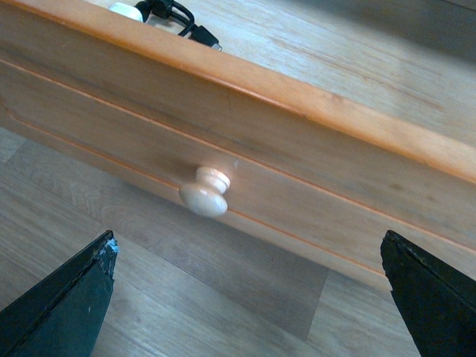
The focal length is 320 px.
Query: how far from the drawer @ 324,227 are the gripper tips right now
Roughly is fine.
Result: Roughly 0.08 m.
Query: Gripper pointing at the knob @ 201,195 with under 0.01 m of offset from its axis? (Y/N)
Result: N.
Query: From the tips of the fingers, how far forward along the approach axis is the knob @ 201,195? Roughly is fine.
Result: Roughly 0.05 m.
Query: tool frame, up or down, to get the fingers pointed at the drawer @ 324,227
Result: Down.
